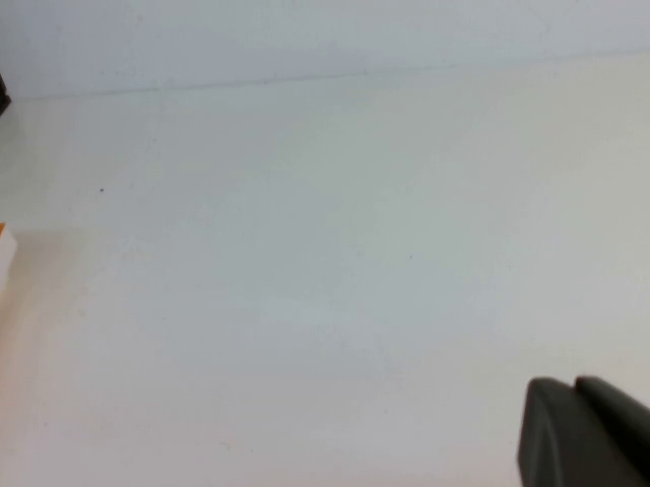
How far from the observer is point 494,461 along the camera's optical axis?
0.28 m

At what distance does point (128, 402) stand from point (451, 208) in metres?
0.24

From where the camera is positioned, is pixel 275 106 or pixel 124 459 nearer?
pixel 124 459

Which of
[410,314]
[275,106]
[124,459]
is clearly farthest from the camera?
[275,106]

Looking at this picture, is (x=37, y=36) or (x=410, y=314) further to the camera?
(x=37, y=36)

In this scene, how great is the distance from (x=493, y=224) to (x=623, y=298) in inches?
3.65

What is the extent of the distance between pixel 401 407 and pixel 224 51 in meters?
0.40

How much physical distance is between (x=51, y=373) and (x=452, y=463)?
213 millimetres

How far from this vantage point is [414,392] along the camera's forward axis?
0.32 metres

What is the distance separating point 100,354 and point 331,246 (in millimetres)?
155

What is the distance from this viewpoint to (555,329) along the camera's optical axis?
0.34m

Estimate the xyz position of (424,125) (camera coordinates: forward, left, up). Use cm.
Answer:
(51.3, -8.4, 11.0)

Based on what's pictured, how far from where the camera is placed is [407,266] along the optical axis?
38.5cm

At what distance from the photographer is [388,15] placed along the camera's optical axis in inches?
22.10

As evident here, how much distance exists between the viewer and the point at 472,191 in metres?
0.44

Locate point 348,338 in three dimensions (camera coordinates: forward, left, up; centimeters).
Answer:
(34.3, -1.5, -4.5)

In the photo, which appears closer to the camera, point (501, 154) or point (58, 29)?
point (501, 154)

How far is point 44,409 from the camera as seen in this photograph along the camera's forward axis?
316mm

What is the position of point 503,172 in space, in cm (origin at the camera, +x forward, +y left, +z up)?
(45.6, -13.3, 6.2)

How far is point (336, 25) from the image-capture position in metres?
0.56

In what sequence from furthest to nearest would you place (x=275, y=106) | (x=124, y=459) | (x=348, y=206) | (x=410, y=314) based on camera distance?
(x=275, y=106), (x=348, y=206), (x=410, y=314), (x=124, y=459)

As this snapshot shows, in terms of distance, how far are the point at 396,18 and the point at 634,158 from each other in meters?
0.24

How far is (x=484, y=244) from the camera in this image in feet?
1.30
